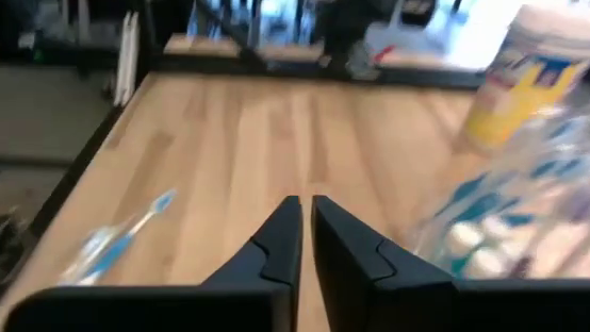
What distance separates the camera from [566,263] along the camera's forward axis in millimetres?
235

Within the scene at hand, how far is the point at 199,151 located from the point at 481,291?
0.462m

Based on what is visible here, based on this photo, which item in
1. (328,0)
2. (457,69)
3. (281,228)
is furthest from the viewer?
(457,69)

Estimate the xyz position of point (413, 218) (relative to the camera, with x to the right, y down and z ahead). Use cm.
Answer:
(14.2, 6.3, 42.4)

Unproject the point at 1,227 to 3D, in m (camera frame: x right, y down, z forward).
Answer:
(-0.253, 0.053, 0.287)

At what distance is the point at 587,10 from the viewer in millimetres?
420

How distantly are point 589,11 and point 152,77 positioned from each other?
64.3 centimetres

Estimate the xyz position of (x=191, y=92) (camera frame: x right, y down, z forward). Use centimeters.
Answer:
(-18.0, -12.9, 58.9)

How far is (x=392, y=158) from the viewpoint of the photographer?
508 millimetres

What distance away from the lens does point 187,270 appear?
33.8 centimetres

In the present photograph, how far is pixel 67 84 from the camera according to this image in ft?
1.873

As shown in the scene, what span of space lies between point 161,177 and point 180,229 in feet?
0.291

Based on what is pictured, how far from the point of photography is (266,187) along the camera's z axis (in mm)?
435

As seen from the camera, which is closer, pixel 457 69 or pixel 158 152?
pixel 158 152

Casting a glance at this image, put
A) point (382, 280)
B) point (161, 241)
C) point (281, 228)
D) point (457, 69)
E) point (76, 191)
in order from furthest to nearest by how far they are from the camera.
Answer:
point (457, 69) > point (76, 191) > point (161, 241) > point (281, 228) > point (382, 280)

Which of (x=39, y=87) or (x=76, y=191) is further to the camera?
(x=39, y=87)

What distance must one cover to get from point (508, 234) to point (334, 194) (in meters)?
0.205

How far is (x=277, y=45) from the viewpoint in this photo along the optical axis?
738 millimetres

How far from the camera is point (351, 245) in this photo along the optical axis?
0.074 m

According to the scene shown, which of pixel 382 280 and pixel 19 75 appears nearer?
pixel 382 280

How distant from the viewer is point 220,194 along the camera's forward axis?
418 mm

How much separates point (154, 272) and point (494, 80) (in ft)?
1.638

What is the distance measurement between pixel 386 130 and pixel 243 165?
242 mm
